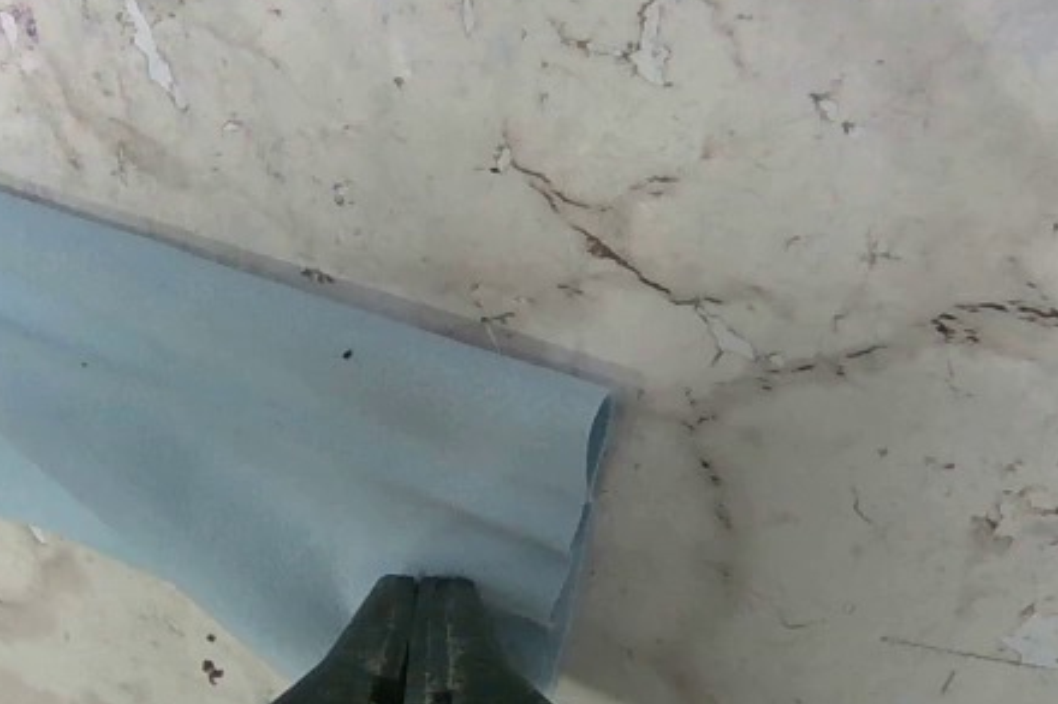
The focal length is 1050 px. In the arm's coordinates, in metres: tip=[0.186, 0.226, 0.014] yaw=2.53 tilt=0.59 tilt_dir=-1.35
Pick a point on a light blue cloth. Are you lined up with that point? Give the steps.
Light blue cloth: pixel (143, 402)
Spot straight below the gripper: (438, 583)
Error right in the image ~ -0.049 m
Error up in the image ~ 0.021 m
Image right, in the arm's axes = (cos(yaw), sin(yaw)) = (cos(2.53), sin(2.53)) = (-0.819, 0.574)
Image up, in the arm's axes = (-sin(yaw), cos(yaw)) = (-0.574, -0.819)
Move = error right * image right + error up * image up = -0.049 * (-0.819, 0.574) + 0.021 * (-0.574, -0.819) = (0.028, -0.045) m
New position = tip + move = (0.186, 0.226) + (0.028, -0.045) = (0.214, 0.181) m
Length of the move = sqrt(0.028**2 + (-0.045)**2) = 0.053 m
Lined up (within 0.02 m)? 0.053 >= 0.02, so no
